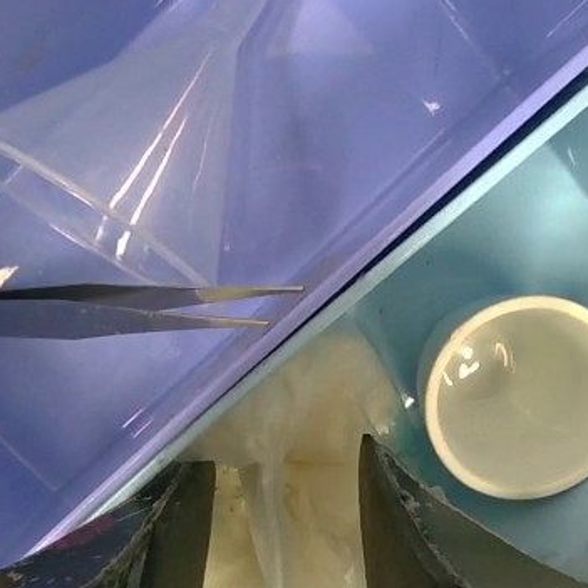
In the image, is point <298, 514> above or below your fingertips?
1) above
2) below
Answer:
2)
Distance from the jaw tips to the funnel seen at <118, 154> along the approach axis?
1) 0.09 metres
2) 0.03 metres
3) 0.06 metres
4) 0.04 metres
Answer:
3)
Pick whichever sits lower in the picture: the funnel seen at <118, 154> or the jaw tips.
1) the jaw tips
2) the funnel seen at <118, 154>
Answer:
1)
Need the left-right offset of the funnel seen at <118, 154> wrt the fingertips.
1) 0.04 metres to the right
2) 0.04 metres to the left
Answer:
2)
